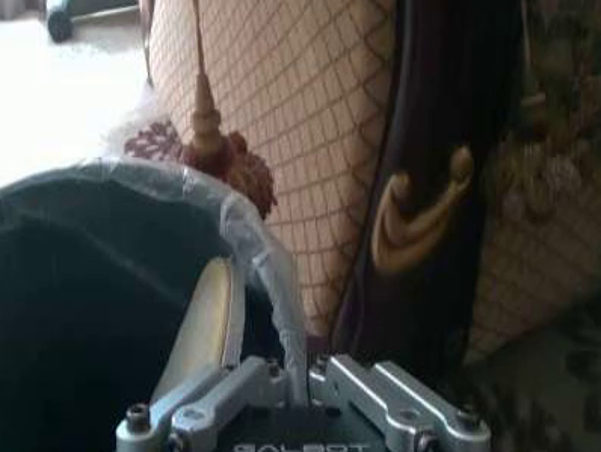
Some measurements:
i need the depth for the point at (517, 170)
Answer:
roughly 483 mm
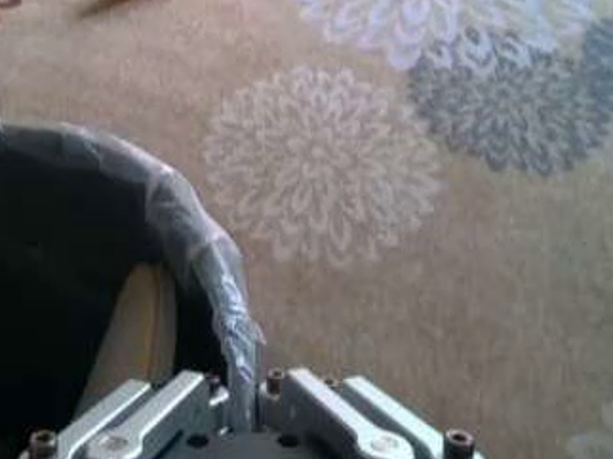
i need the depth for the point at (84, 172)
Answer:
roughly 211 mm
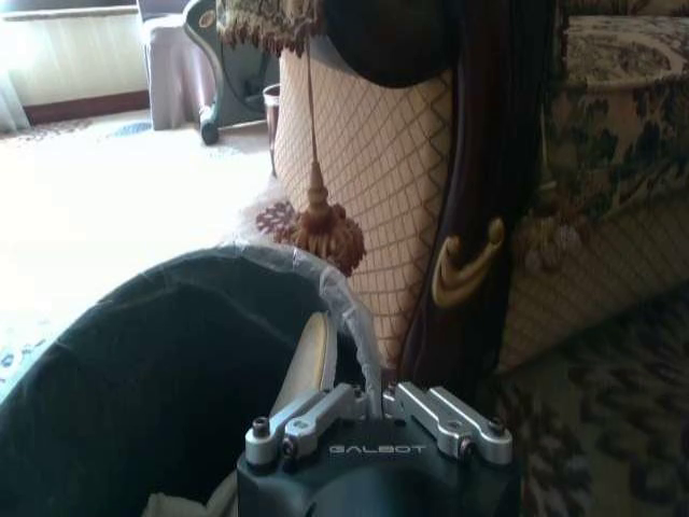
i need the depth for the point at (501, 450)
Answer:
roughly 117 mm
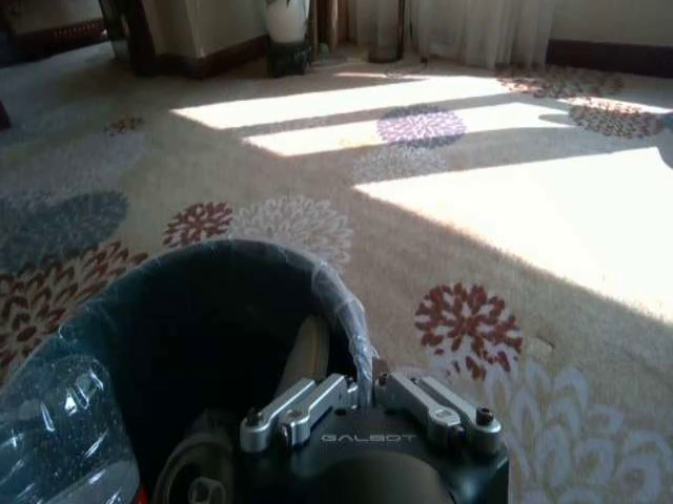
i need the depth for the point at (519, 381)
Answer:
roughly 633 mm
